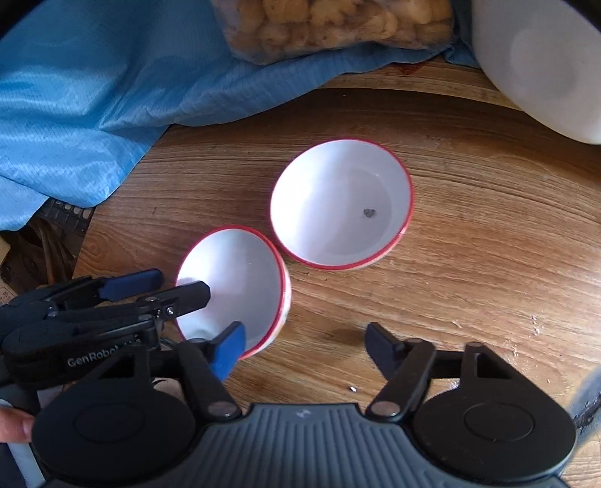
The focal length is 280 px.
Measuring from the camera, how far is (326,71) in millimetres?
147

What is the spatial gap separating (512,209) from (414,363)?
14.5 cm

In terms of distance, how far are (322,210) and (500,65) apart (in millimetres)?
145

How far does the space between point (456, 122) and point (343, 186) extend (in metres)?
0.11

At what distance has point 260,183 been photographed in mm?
225

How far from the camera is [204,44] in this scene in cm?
19.7

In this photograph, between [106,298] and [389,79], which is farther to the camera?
[106,298]

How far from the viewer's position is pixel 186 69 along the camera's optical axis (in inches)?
8.36

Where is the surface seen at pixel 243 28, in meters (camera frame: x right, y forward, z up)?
(-0.040, 0.132, 0.153)

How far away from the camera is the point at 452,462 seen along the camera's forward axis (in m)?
0.04

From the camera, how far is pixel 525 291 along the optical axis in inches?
5.27

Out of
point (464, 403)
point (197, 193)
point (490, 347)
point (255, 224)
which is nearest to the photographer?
point (464, 403)

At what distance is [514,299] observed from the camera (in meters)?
0.14

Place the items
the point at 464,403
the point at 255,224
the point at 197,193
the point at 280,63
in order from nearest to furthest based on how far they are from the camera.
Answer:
the point at 464,403 → the point at 280,63 → the point at 255,224 → the point at 197,193

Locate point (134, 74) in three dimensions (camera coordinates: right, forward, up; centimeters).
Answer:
(-20.6, 23.2, 22.4)

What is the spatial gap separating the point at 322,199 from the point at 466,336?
0.419 feet

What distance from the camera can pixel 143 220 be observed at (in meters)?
0.27

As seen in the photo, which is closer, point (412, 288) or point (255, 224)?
point (412, 288)

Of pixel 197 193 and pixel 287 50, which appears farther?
pixel 197 193

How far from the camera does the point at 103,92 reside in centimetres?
22.7

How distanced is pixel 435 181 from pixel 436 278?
6.9 cm

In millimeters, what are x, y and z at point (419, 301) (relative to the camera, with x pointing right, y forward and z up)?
(70, 158, -25)

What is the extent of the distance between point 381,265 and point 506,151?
136 mm
